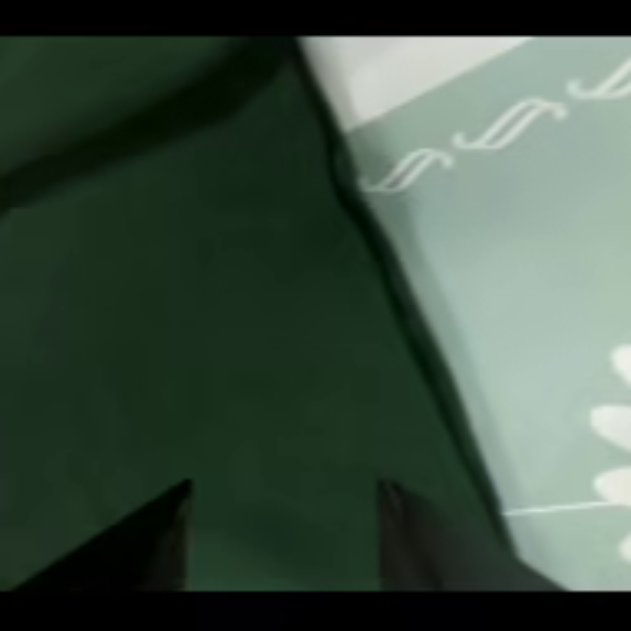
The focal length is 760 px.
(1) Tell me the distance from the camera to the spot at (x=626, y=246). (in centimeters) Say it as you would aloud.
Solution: twenty-two centimetres
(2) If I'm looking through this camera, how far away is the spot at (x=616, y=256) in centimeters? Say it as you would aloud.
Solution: twenty-two centimetres
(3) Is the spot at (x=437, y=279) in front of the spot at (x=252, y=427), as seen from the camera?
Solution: yes
